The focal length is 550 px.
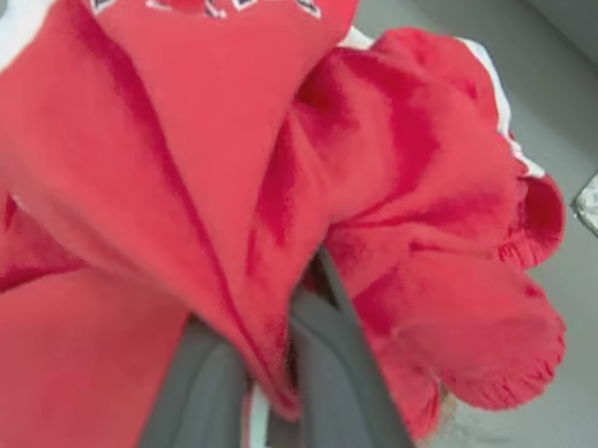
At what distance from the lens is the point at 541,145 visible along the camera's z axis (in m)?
0.474

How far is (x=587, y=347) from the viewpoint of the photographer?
1.453 ft

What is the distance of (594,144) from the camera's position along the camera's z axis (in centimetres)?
48.3

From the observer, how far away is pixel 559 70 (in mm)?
492

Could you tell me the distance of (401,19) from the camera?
18.99 inches
